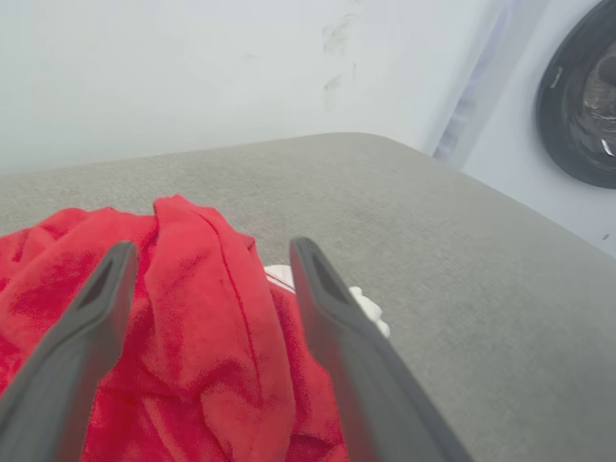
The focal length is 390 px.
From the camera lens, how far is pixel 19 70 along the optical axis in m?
0.403

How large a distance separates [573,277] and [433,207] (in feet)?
0.453

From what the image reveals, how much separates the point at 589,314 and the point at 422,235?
14.5 centimetres

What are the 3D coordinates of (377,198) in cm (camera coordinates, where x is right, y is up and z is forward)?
(6.9, 3.3, 42.0)

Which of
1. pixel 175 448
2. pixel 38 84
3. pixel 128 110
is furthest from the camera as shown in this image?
pixel 128 110

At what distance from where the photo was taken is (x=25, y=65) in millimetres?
404

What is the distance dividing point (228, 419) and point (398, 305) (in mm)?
186

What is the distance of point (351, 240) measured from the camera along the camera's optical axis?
1.118 feet

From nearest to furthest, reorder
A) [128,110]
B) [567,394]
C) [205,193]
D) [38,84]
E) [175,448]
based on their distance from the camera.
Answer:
1. [175,448]
2. [567,394]
3. [205,193]
4. [38,84]
5. [128,110]

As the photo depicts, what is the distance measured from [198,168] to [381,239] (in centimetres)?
18.9

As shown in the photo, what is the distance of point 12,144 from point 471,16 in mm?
875

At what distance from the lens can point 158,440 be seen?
0.136 meters

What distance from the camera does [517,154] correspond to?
950 mm

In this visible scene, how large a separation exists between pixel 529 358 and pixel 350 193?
0.670 feet

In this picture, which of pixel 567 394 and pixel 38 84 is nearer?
pixel 567 394

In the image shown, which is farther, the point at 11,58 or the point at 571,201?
the point at 571,201

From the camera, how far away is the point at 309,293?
0.087m

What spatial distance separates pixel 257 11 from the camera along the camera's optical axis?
1.905ft

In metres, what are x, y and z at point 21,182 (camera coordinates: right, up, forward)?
(-0.247, 0.042, 0.293)

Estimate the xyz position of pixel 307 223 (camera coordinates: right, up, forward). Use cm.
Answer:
(-0.2, 0.7, 34.3)

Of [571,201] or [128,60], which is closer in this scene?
[128,60]

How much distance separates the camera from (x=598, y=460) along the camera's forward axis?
0.251m

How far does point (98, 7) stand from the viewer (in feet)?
1.406
